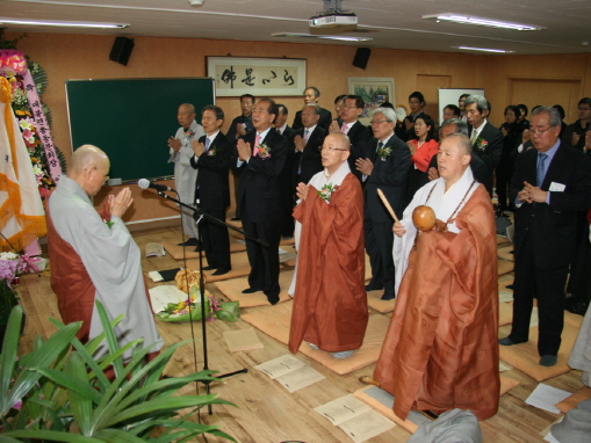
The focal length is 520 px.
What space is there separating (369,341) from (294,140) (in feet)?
9.17

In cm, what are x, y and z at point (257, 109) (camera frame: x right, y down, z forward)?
(-32, -93, 437)

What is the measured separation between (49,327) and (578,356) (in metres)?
3.76

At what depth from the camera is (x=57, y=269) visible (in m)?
2.76

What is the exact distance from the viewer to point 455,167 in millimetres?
2763

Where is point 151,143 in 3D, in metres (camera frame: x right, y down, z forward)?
(-1.88, -1.02, 6.89)

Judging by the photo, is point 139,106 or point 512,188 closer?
point 512,188

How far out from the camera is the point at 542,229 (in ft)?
10.7

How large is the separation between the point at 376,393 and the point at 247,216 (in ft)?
6.34

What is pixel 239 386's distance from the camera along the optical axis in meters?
3.31

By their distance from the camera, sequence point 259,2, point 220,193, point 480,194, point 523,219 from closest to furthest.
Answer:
1. point 480,194
2. point 523,219
3. point 259,2
4. point 220,193

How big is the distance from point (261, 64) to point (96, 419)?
7011mm

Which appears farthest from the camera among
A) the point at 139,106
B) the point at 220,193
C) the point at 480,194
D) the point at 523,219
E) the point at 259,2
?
the point at 139,106

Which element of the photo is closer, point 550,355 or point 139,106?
point 550,355

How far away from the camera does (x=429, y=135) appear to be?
557cm

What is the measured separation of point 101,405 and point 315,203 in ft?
7.70

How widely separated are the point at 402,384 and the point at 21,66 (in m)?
4.77

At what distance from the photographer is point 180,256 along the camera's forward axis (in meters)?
5.86

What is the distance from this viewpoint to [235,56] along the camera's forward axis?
7456 millimetres

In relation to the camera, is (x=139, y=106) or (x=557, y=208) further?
(x=139, y=106)

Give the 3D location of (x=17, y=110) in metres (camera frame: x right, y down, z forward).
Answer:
(-2.80, -1.12, 5.37)

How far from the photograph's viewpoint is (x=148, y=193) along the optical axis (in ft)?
23.4

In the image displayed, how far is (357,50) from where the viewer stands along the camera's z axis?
8690mm
